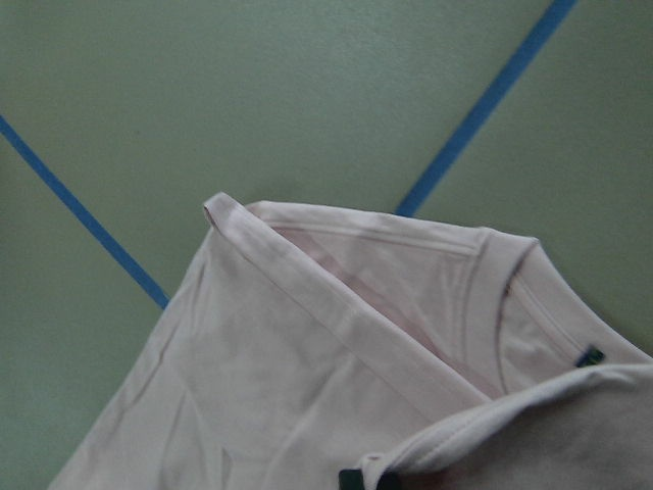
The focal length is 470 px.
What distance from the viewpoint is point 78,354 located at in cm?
33.0

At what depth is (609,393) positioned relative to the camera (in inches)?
7.68

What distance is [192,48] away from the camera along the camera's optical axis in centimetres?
31.3

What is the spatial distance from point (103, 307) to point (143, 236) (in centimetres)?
5.8

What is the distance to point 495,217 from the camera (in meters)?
0.24

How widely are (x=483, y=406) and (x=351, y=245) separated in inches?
4.03

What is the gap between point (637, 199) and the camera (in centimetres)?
21.5

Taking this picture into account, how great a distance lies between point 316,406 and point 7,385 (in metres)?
0.26

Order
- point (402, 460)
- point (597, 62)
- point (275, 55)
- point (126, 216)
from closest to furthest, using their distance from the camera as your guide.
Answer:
1. point (402, 460)
2. point (597, 62)
3. point (275, 55)
4. point (126, 216)

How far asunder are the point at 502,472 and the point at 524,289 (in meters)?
0.08

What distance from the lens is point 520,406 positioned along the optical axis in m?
0.19

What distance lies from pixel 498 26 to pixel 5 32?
384 millimetres

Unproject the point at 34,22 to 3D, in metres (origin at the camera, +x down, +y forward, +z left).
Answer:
(-0.176, 0.373, 0.234)

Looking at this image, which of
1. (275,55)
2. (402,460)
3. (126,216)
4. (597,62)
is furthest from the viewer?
(126,216)

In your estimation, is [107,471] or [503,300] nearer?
[503,300]

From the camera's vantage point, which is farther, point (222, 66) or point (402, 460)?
point (222, 66)

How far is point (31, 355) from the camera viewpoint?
0.35 m

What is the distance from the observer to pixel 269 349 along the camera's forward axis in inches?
10.34

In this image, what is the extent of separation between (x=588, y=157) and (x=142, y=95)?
278mm

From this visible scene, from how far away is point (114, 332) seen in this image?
0.32m

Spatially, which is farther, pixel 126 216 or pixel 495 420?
pixel 126 216

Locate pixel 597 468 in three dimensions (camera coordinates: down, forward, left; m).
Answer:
(0.094, 0.197, -0.113)

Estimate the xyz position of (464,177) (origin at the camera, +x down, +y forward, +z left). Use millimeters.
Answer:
(-34, 243, -71)
